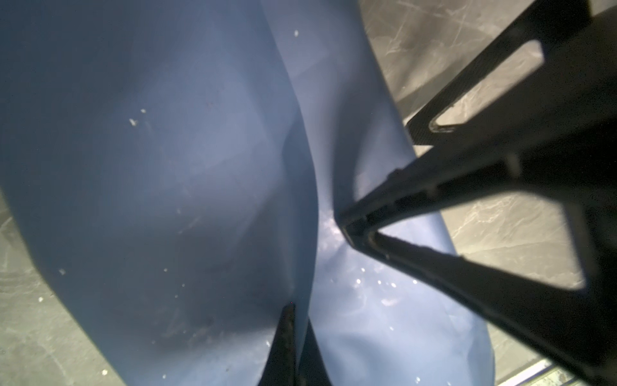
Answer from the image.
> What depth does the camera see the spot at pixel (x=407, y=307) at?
10 cm
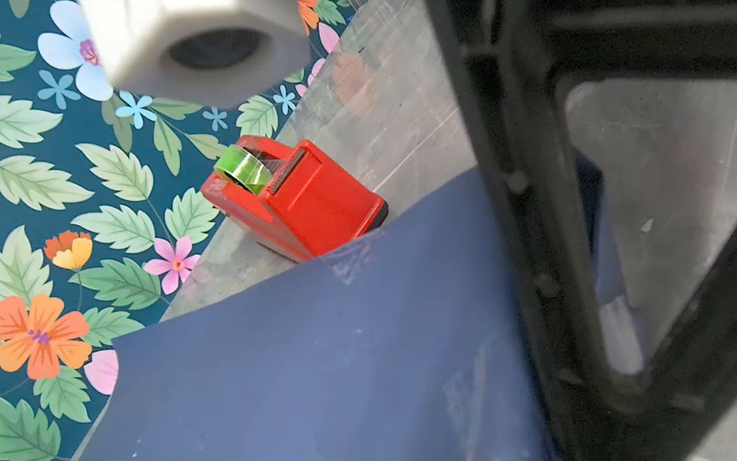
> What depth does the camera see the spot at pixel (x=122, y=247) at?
54 cm
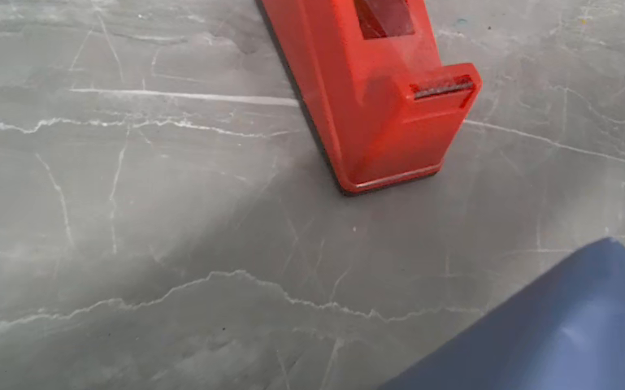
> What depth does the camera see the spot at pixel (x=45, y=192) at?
23 cm
